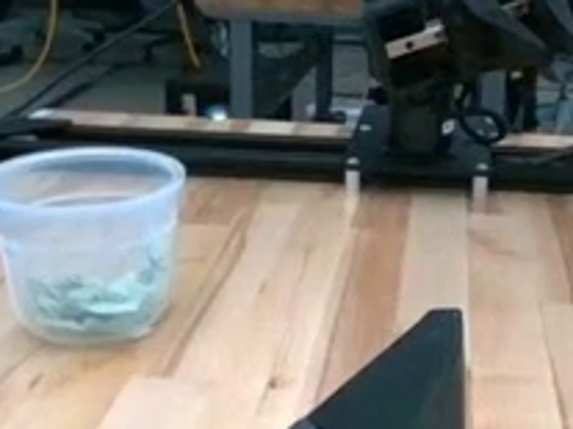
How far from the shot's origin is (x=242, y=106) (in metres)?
2.014

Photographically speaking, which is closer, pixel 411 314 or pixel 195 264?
pixel 411 314

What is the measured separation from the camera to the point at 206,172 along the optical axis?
796 millimetres

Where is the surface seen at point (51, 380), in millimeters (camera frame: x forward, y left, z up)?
(485, 114, -83)

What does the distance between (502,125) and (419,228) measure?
0.128 meters

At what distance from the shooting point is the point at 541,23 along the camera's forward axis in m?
0.567

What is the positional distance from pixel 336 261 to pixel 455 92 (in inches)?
7.84

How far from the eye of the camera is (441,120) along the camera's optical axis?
2.439 ft

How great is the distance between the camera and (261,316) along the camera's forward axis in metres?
0.542

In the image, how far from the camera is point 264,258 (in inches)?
24.43

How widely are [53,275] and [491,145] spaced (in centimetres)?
39.3

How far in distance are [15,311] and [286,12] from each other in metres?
1.475

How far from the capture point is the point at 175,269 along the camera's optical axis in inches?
24.03

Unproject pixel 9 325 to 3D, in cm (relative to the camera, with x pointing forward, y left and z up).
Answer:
(54.3, 14.9, -6.1)

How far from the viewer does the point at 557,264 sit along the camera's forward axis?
602 mm

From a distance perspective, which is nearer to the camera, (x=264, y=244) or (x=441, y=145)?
(x=264, y=244)

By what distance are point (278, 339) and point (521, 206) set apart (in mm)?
285

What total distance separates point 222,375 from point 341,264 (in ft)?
0.508

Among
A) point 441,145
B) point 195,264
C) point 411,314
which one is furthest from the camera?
point 441,145

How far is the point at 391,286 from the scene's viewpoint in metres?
0.577

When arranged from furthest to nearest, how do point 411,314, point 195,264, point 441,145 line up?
point 441,145, point 195,264, point 411,314

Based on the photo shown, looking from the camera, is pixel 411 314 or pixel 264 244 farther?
pixel 264 244

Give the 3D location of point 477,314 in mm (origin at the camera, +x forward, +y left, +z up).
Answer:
(535, -116, -60)
